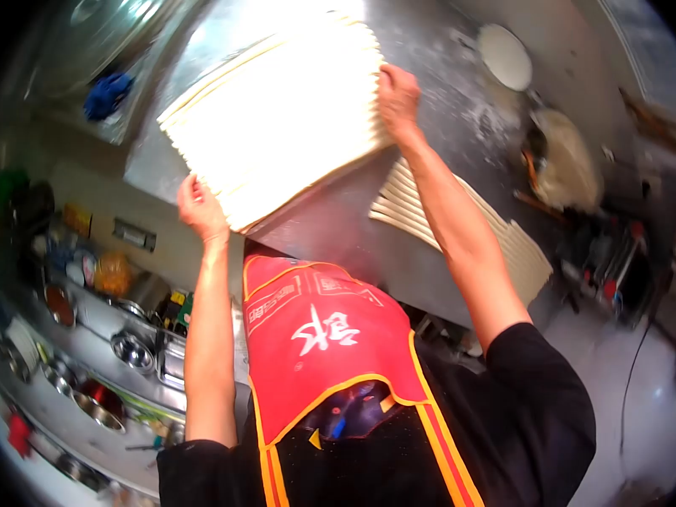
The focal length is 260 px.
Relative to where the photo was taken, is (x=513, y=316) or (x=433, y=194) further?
(x=433, y=194)

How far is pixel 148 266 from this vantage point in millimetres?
1266

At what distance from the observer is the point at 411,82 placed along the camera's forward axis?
14.66 inches

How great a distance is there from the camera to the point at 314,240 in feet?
1.979

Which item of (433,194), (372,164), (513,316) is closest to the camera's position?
(513,316)

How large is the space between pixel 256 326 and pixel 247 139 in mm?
335

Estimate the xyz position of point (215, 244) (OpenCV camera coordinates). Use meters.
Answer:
(-0.209, -0.017, 0.409)

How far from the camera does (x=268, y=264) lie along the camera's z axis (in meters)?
0.562

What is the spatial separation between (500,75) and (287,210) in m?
0.608

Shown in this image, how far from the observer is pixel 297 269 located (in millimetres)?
511

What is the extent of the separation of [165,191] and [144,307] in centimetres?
91.5

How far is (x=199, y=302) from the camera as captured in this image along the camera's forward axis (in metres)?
0.373

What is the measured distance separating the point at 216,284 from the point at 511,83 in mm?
778

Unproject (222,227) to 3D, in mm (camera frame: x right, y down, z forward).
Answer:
(-205, -47, 424)

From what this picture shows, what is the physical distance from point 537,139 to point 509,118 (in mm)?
98

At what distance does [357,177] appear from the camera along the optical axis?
52.8 centimetres

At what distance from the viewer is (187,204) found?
385 millimetres

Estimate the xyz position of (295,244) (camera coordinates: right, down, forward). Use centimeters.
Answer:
(-9.8, -2.1, 59.5)

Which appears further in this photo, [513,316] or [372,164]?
[372,164]

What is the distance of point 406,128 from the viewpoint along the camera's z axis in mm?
386

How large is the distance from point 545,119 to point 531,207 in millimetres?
299

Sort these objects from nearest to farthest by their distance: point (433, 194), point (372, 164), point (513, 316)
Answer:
point (513, 316)
point (433, 194)
point (372, 164)
